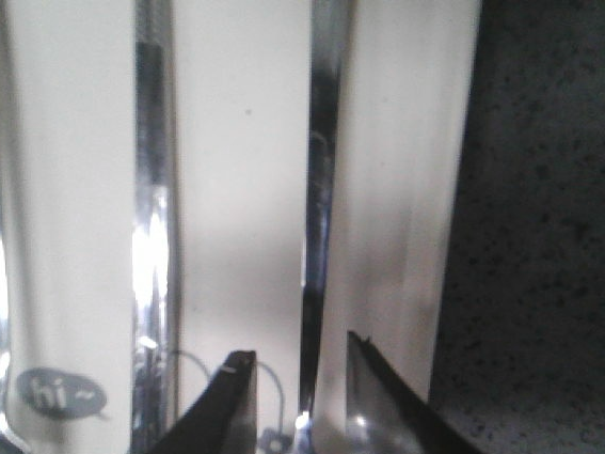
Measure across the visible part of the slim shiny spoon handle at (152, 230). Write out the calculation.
Actual size ≈ 1.2 cm
Endpoints: (133, 230), (175, 230)
Size in the image = 175 − 133 = 42 px
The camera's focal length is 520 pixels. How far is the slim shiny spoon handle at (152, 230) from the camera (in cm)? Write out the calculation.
Depth = focal length × actual size / size in the image = 520 × 1.2 / 42 = 14.9 cm
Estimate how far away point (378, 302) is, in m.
0.144
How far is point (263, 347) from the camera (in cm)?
15.4
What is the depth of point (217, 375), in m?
0.100
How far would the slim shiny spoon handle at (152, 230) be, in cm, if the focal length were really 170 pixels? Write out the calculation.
Depth = focal length × actual size / size in the image = 170 × 1.2 / 42 = 4.9 cm
